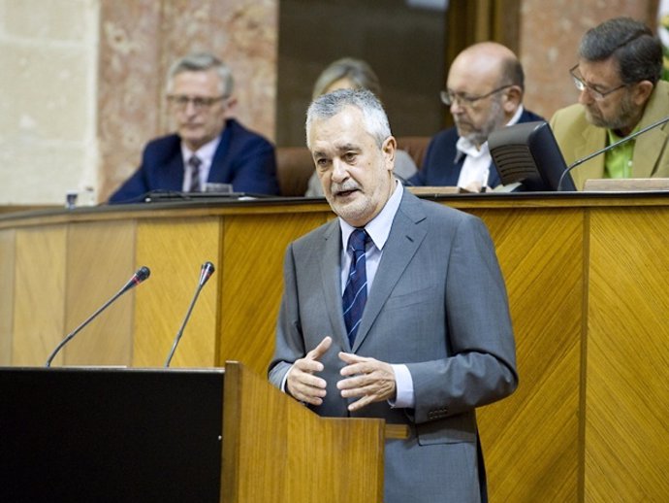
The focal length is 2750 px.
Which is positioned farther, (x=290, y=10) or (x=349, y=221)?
(x=290, y=10)

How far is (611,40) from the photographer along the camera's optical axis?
10.4 metres

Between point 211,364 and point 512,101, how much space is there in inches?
94.3

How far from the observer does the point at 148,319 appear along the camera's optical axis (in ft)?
35.6

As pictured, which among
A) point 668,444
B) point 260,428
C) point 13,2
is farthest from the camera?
point 13,2

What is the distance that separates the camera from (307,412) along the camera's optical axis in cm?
654

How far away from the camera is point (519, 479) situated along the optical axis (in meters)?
8.73

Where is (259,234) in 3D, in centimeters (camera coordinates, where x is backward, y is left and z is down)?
(-1012, 28, -6)

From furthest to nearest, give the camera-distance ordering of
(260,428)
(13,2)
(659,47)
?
(13,2), (659,47), (260,428)

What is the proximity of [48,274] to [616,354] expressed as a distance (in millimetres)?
4166

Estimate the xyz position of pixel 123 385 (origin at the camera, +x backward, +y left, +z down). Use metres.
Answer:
(-6.64, 0.51, 0.32)

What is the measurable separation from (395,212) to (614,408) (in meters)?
1.33

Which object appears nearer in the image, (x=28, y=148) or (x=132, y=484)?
(x=132, y=484)

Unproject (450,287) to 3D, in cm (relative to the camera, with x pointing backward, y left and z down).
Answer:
(-714, -30, 9)

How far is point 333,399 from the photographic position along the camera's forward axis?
23.7 ft

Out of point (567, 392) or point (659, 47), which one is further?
point (659, 47)

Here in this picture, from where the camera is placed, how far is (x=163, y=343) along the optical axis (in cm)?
1070

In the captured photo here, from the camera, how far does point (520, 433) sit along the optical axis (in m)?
8.76

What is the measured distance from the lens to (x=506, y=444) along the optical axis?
28.9ft

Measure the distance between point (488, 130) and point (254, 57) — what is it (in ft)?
14.5

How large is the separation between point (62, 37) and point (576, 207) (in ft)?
25.5

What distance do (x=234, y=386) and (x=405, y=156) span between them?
589 centimetres

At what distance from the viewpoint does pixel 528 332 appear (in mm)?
8805
